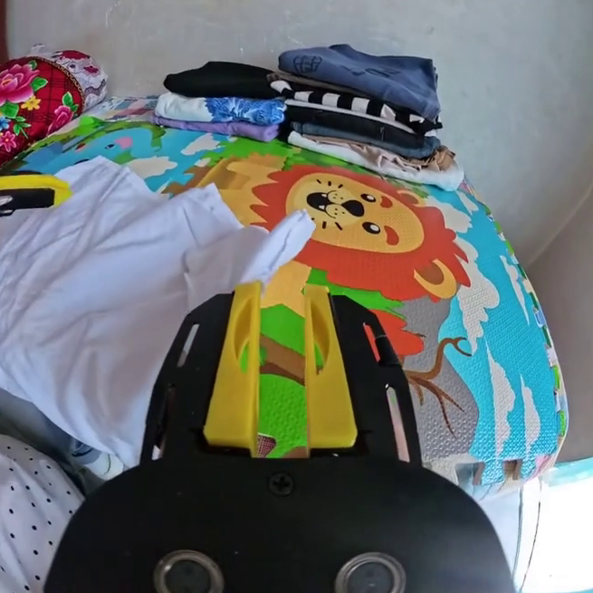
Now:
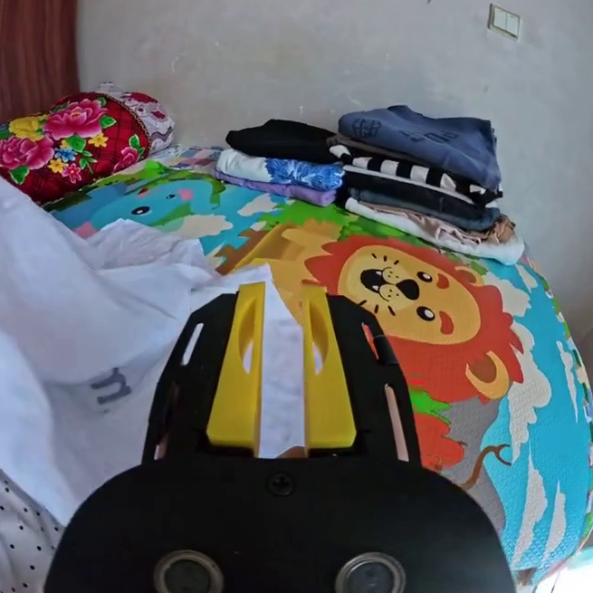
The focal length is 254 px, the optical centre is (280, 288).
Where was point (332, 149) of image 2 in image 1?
[273, 85]
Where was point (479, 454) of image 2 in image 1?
[438, 345]
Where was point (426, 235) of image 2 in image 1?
[369, 164]
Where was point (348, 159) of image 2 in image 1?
[289, 94]
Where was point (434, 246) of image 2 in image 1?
[376, 174]
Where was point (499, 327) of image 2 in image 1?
[442, 240]
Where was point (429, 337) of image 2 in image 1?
[376, 247]
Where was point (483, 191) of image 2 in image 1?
[423, 120]
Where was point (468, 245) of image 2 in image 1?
[409, 172]
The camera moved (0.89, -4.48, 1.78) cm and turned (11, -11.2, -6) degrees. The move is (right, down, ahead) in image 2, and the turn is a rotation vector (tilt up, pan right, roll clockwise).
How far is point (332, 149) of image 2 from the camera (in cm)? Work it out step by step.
Match in image 1: (273, 85)
Lens distortion: too large to triangulate
Depth by eye ≈ 56.4 cm
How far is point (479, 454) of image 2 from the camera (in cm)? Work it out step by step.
Match in image 1: (438, 345)
Lens distortion: too large to triangulate
Depth by eye ≈ 19.8 cm
